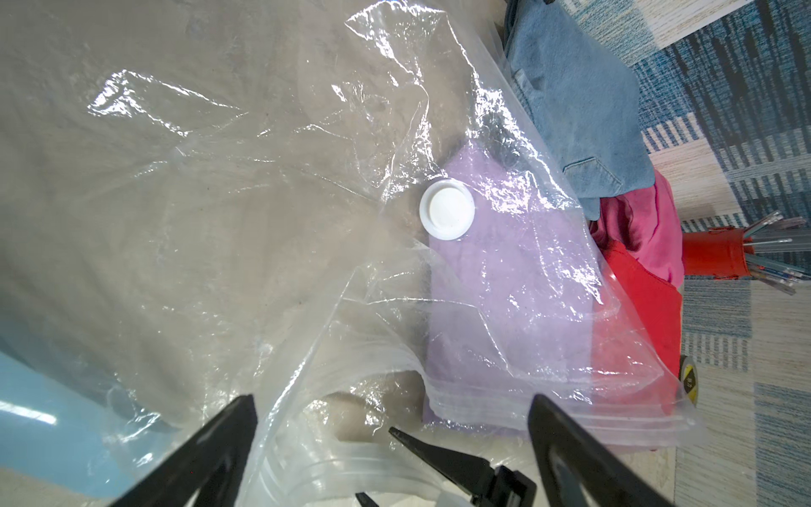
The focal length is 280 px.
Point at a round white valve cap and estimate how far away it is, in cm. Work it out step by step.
Location: (446, 205)
Opposite edges: (447, 179), (447, 240)
Size in pixels = 240 - 179 = 61 px
True size ≈ 5.8 cm
Distance = focal length × true size / size in pixels = 280 × 5.8 / 61 = 26.6 cm
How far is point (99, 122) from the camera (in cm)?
17.6
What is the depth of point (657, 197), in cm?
47.2
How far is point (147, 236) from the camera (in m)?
0.183
